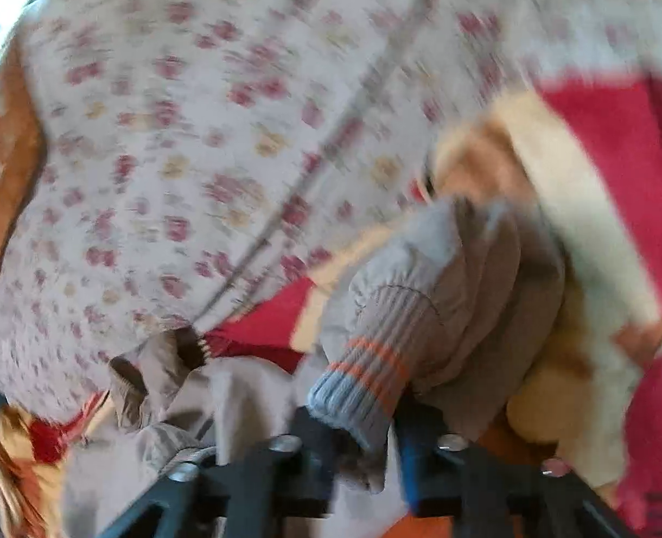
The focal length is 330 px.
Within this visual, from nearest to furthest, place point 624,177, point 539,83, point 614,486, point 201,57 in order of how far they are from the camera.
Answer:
point 614,486 < point 624,177 < point 539,83 < point 201,57

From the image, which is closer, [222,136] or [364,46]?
[364,46]

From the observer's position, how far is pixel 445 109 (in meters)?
0.238

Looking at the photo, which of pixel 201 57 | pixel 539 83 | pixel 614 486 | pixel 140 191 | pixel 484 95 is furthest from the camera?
pixel 140 191

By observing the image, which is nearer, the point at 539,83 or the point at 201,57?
the point at 539,83

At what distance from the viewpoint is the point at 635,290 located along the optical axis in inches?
4.27

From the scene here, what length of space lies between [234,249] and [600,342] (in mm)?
290

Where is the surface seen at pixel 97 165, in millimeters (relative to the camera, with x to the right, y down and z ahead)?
(-267, -122, 302)

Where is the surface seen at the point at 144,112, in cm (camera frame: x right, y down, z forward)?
(-19.6, -16.4, 28.2)

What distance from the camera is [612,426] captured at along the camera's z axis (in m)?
0.101

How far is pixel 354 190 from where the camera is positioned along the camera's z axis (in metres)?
0.273

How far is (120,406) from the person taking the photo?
1.050 feet

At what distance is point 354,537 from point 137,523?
0.123 metres

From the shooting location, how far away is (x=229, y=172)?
281mm

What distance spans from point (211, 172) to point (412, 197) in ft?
0.588

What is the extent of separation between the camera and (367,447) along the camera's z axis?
0.085 m

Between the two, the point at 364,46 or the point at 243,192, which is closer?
the point at 364,46

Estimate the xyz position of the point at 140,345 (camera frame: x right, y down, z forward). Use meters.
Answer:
(-0.234, 0.087, 0.354)

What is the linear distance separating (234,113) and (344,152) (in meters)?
0.109

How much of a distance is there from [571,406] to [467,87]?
24.2 cm

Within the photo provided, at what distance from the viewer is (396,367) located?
0.092 m

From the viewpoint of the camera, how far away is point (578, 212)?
144mm

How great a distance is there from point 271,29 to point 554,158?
26.1cm
